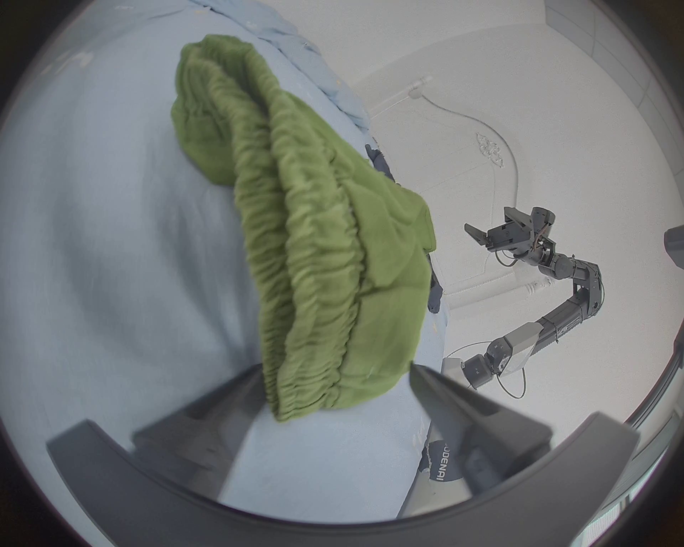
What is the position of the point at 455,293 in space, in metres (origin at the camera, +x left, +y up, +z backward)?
(-0.552, -0.094, -0.812)

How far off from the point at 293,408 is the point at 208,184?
12.1cm

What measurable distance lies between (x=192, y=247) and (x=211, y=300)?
2.5cm

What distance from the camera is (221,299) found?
72mm

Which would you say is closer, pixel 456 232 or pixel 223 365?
pixel 223 365

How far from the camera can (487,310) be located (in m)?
0.70

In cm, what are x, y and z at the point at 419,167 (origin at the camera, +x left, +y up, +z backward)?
(-42.8, 58.1, -88.3)

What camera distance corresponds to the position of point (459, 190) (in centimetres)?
77.8

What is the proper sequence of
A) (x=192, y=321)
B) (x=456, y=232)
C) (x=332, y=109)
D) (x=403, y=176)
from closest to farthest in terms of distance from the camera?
(x=192, y=321) → (x=332, y=109) → (x=456, y=232) → (x=403, y=176)

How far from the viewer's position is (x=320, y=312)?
62 millimetres

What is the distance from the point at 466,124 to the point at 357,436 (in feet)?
4.27

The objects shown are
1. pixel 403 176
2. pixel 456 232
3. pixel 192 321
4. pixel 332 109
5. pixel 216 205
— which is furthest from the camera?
pixel 403 176

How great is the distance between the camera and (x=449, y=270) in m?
0.82

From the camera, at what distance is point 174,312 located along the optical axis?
54 millimetres

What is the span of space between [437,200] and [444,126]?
46.1 centimetres

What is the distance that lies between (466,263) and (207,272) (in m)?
0.96

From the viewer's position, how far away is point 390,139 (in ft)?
3.18

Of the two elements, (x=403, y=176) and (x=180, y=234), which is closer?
(x=180, y=234)

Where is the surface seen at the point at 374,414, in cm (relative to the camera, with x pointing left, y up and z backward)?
(-2.7, -11.5, -12.7)

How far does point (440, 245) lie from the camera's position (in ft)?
2.77

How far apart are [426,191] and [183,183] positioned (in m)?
1.03

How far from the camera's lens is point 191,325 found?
5.8cm

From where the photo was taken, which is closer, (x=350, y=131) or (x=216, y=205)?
(x=216, y=205)
